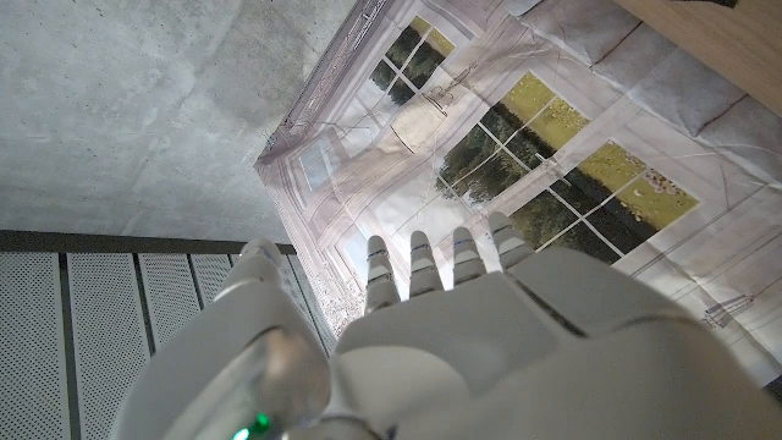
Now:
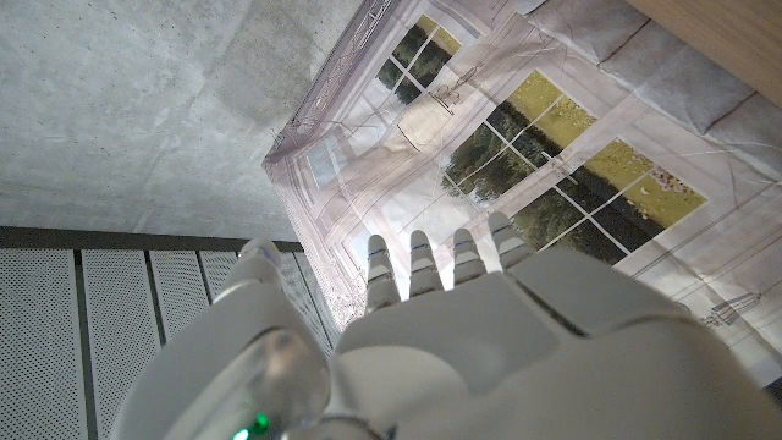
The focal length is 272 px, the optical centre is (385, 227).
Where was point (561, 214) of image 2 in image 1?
[555, 216]
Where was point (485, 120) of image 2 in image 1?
[479, 121]
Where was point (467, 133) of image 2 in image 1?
[461, 135]
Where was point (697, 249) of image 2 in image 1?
[690, 251]
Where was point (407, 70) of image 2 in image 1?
[401, 71]
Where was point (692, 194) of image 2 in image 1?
[684, 196]
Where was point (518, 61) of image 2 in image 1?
[511, 63]
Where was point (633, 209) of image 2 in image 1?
[627, 211]
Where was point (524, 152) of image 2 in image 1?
[518, 153]
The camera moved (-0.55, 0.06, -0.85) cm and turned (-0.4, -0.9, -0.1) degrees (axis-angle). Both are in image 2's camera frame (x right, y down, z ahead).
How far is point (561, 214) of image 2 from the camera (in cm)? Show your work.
In image 1: (555, 216)
Lens distortion: small
With the camera's turn undone = (555, 216) rotated by (0.4, 0.9, 0.1) degrees = (561, 214)
Disparity in x = 561 - 561 = 0 px, too small to triangulate
Estimated depth ≈ 46.7 cm
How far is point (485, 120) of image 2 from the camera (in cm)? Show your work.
In image 1: (479, 121)
Lens distortion: small, but non-square pixels can throw off triangulation
Estimated depth ≈ 58.3 cm
